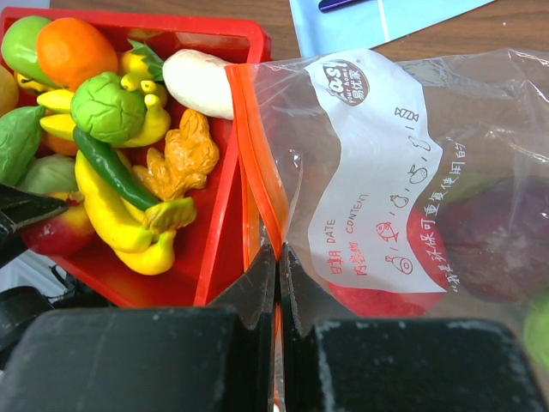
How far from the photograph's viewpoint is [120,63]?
37.1 centimetres

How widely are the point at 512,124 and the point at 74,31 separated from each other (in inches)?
16.10

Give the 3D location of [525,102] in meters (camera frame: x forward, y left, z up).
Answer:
(0.245, -0.179, 0.080)

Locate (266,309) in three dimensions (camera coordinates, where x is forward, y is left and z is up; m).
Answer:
(0.081, 0.004, -0.023)

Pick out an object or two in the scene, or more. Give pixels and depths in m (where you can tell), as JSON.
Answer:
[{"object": "zip-top bag", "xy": [386, 172]}, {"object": "zipper", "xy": [257, 163], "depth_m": 0.132}]

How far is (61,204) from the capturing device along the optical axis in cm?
36.4

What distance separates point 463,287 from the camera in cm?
23.9

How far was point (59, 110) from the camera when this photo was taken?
0.39 m

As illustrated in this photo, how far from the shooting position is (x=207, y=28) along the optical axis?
0.929 feet

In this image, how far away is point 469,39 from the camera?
257mm

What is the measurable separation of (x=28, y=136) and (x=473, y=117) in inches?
18.30

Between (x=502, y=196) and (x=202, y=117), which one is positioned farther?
(x=202, y=117)

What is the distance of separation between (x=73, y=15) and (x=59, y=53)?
74mm

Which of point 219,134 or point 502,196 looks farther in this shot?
point 219,134

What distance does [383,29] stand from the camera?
0.29 meters

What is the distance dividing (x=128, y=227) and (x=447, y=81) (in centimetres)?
33.3

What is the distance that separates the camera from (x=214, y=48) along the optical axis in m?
0.31

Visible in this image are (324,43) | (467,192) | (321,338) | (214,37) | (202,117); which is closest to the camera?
(321,338)
